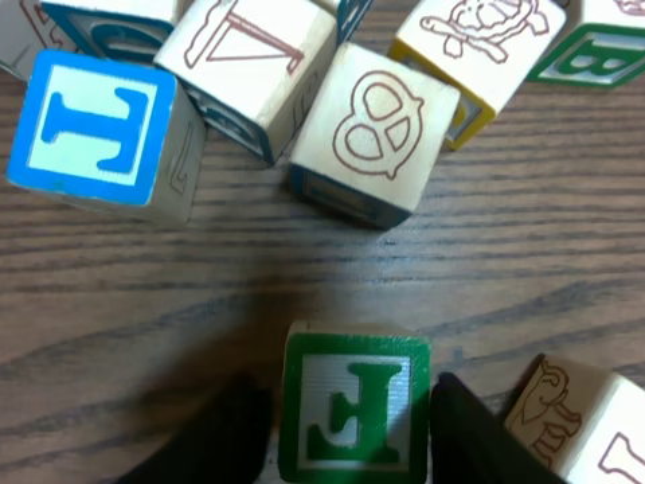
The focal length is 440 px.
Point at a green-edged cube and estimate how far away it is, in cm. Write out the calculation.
Pixel: (355, 377)
Opposite edges: (284, 401), (428, 406)
Apparent size = sqrt((428 - 284)^2 + (406 - 401)^2) = 144 px
Actual size: about 2.8 cm
Distance from the camera = focal length * actual size / apparent size = 440 * 2.8 / 144 = 8.6 cm
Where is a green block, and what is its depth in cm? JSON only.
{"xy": [604, 55], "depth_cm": 11.3}
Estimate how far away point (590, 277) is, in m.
0.126
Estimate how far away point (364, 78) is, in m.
0.095
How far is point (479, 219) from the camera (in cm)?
12.5
